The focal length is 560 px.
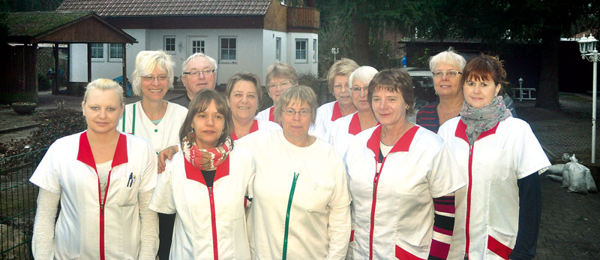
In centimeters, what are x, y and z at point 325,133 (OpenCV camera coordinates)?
(23, 3, 505)

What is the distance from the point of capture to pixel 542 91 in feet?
70.7

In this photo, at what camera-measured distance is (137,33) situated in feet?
96.4

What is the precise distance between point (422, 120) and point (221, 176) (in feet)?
6.47

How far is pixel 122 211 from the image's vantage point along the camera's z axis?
11.4 feet

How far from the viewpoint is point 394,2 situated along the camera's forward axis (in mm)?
18422

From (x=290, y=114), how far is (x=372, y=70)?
4.97 ft

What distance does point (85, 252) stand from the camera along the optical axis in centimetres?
342

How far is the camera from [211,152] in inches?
130

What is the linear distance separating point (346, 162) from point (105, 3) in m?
30.0

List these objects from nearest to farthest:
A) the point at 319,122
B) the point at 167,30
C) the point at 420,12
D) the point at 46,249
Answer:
the point at 46,249 < the point at 319,122 < the point at 420,12 < the point at 167,30

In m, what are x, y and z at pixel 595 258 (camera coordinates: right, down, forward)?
(3.49, 1.51, 6.63)

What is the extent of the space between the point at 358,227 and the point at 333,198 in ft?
0.85

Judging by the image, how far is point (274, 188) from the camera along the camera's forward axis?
3459 millimetres

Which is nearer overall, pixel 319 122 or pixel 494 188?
pixel 494 188

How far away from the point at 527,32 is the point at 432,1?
12.2 feet

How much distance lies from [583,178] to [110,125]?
28.5 ft

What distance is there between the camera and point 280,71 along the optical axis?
5352 millimetres

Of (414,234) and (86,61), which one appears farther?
(86,61)

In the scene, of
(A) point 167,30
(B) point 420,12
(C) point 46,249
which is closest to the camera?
(C) point 46,249

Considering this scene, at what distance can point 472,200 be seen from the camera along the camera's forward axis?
3.57 m

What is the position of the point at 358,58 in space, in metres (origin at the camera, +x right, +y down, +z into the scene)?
(2.11, -2.57, 20.19)
